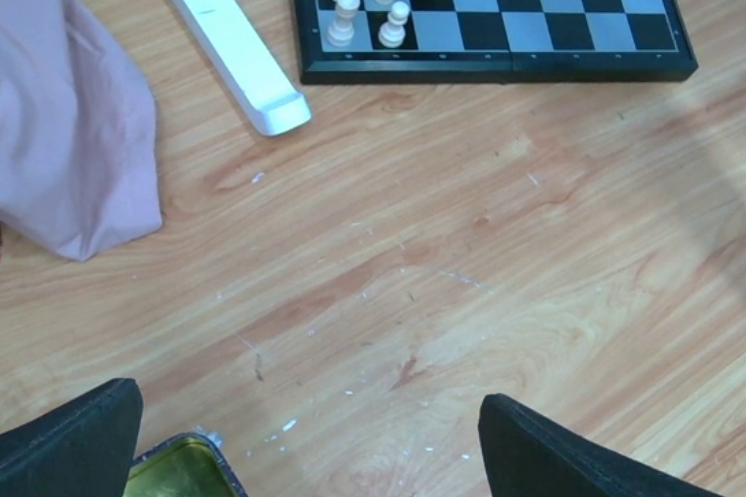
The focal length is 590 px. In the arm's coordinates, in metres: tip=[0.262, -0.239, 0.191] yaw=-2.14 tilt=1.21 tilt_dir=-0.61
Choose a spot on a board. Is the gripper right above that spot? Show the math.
Board: pixel (503, 37)
Spot straight below the gripper: (272, 467)
Offset right in the picture ≈ 0.142 m
Offset up in the picture ≈ 0.286 m
Picture right, in the arm's axes = (cos(yaw), sin(yaw)) = (cos(-2.14), sin(-2.14)) = (-0.539, -0.842)
Picture up, in the arm's axes = (-sin(yaw), cos(yaw)) = (0.842, -0.539)
Move = offset right × picture right + offset up × picture up = 0.142 × (-0.539, -0.842) + 0.286 × (0.842, -0.539) = (0.164, -0.274) m
New position = tip + move = (0.262, -0.239) + (0.164, -0.274) = (0.426, -0.513) m
Distance to move = √(0.164² + (-0.274)²) = 0.319 m
Lined up (within 0.02 m)? 0.319 ≥ 0.02, so no
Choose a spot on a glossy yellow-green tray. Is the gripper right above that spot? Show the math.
Glossy yellow-green tray: pixel (185, 493)
Spot straight below the gripper: (272, 467)
Offset right in the picture ≈ -0.045 m
Offset up in the picture ≈ -0.016 m
Picture right, in the arm's axes = (cos(yaw), sin(yaw)) = (cos(-2.14), sin(-2.14)) = (-0.539, -0.842)
Picture up, in the arm's axes = (-sin(yaw), cos(yaw)) = (0.842, -0.539)
Move = offset right × picture right + offset up × picture up = -0.045 × (-0.539, -0.842) + (-0.016) × (0.842, -0.539) = (0.011, 0.047) m
New position = tip + move = (0.262, -0.239) + (0.011, 0.047) = (0.273, -0.192) m
Distance to move = √(0.011² + 0.047²) = 0.048 m
Lined up (within 0.02 m)? 0.048 ≥ 0.02, so no
